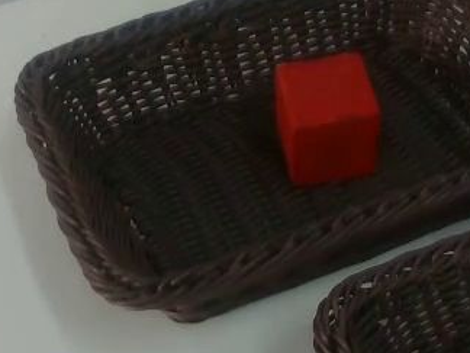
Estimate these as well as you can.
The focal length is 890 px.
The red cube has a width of 2 inches.
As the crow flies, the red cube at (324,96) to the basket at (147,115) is 5 inches.
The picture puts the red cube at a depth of 19 inches.
